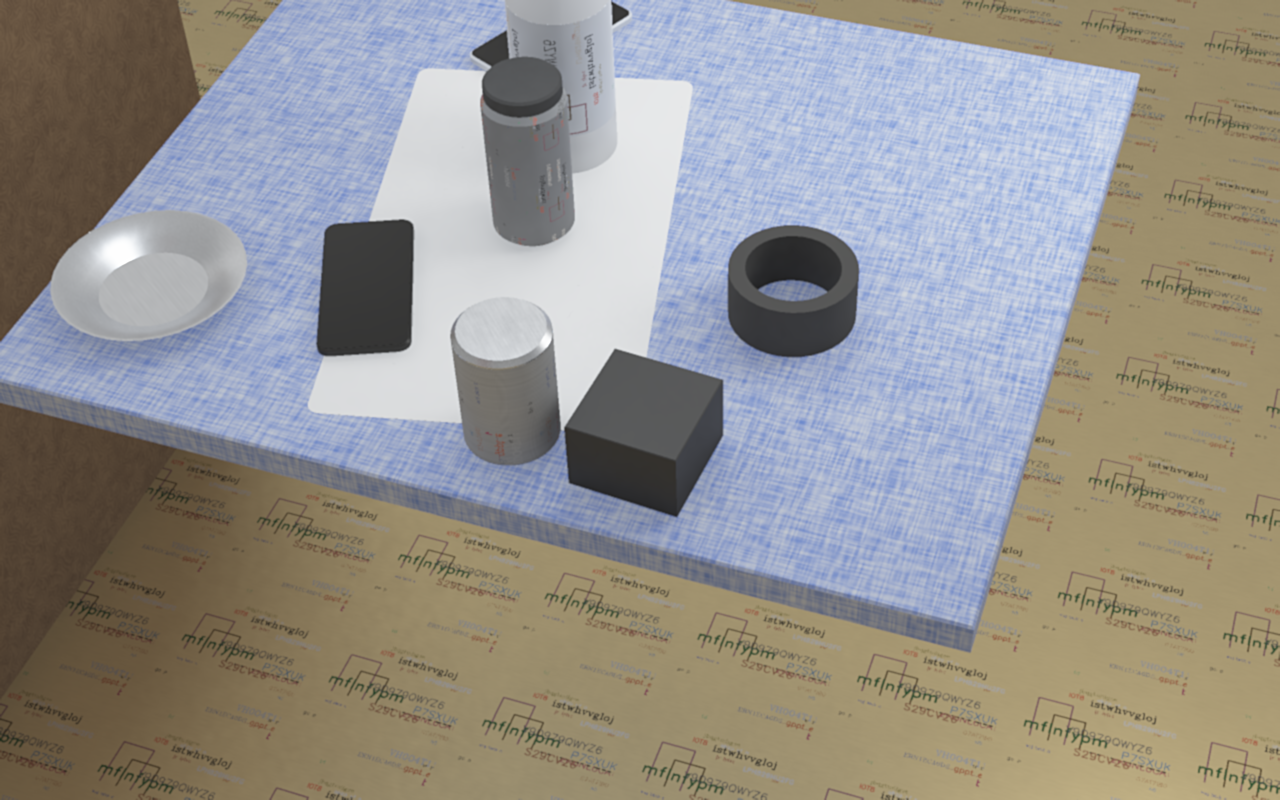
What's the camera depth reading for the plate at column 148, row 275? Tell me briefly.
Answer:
1.63 m from the camera.
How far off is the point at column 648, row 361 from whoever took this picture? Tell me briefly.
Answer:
1.46 m, roughly.
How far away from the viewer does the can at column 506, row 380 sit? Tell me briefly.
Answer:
Looks like 1.40 m.
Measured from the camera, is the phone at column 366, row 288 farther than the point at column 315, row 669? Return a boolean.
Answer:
false
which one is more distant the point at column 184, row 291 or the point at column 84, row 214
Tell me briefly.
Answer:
That would be the point at column 84, row 214.
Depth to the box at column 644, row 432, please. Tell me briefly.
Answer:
Looks like 1.41 m.
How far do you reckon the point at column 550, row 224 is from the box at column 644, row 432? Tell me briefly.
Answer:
The distance is about 0.29 m.
